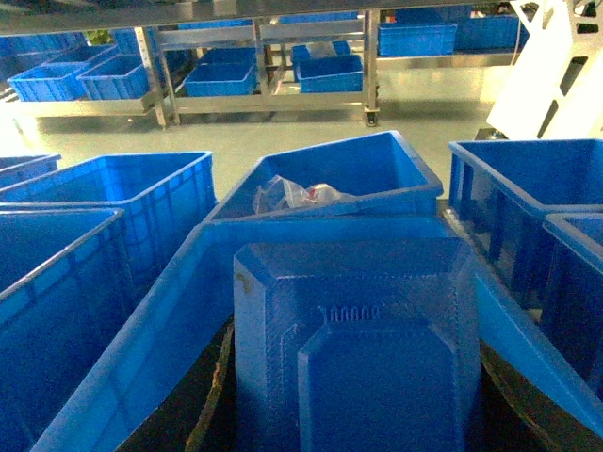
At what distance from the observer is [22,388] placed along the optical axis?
386 millimetres

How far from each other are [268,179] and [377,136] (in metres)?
0.290

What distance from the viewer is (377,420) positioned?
2.49 inches

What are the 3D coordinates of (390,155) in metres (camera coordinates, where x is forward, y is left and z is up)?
(0.944, -0.202, 0.194)

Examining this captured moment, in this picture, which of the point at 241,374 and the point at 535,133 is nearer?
the point at 241,374

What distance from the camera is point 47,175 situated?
855 mm

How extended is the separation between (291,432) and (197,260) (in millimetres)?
429

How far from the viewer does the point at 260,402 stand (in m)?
0.065

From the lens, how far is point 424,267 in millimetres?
67

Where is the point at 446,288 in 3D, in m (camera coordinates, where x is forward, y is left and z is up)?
(0.066, -0.024, -0.010)

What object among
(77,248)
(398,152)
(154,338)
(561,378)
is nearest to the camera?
(561,378)

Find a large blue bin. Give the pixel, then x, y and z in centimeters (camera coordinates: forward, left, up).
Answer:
(123,378), at (28.4, 13.9, -10.9)

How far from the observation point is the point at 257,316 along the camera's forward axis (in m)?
0.065

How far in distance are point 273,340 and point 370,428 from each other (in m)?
0.022

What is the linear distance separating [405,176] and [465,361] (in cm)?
71.2

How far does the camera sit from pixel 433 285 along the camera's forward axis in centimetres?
6.6

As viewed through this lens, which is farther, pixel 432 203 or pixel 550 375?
pixel 432 203

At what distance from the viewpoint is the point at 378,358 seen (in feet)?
0.208
